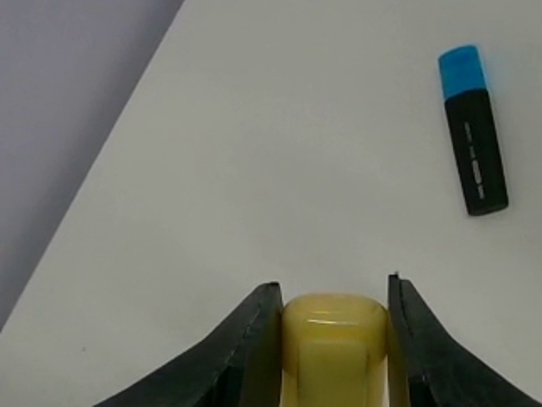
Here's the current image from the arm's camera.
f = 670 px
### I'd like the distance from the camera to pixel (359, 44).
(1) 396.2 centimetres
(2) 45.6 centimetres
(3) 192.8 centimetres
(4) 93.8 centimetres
2

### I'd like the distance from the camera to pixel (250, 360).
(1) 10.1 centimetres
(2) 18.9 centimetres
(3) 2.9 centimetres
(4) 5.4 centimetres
1

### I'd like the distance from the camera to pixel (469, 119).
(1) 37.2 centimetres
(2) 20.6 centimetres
1

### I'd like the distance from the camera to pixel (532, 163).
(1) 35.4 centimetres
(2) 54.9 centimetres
1

